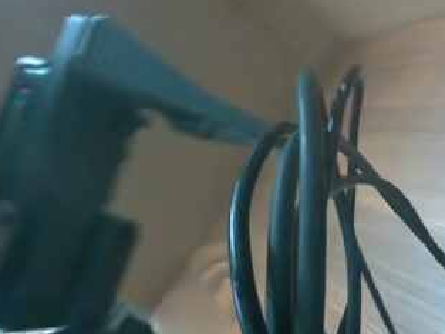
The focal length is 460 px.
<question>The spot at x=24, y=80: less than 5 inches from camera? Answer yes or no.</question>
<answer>no</answer>
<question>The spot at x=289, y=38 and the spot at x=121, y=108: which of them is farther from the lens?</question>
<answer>spot at x=289, y=38</answer>
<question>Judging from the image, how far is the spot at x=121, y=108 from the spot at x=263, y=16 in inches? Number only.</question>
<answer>36.3</answer>
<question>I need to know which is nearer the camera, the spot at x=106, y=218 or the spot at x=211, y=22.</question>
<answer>spot at x=106, y=218</answer>
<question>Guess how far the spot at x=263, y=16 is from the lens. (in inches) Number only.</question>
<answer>41.3</answer>
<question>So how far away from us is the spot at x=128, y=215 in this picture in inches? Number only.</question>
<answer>39.8</answer>
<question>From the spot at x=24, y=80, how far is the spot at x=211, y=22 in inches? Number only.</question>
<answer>35.2</answer>
